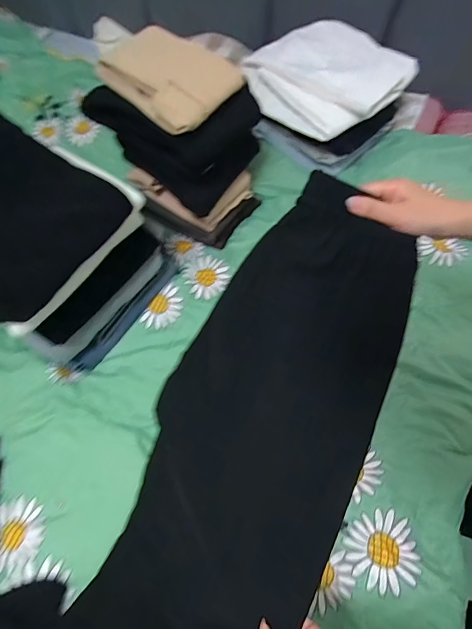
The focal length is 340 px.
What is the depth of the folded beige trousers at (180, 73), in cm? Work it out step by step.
Edges: (124, 39), (214, 111)
Physical size ≈ 17.9 cm
Size in the image = √((214 - 124)² + (111 - 39)²) = 115 px
Distance = focal length · physical size / size in the image = 340 · 17.9 / 115 = 52.9 cm
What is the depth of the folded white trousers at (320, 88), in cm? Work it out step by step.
Edges: (263, 114), (388, 48)
Physical size ≈ 29.7 cm
Size in the image = √((388 - 263)² + (114 - 48)²) = 141 px
Distance = focal length · physical size / size in the image = 340 · 29.7 / 141 = 71.6 cm
